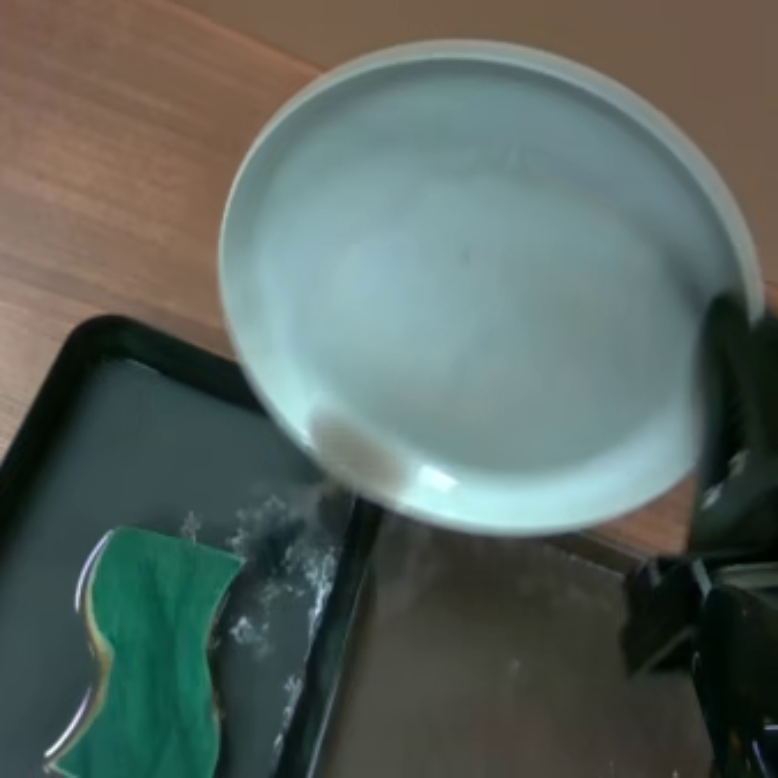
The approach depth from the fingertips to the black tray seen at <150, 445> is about 27.9 cm.
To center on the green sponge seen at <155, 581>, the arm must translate left.
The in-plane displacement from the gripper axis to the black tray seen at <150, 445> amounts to 9.5 cm left and 14.9 cm down.
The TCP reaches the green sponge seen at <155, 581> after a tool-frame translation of 8.1 cm left, 18.1 cm down and 20.7 cm forward.
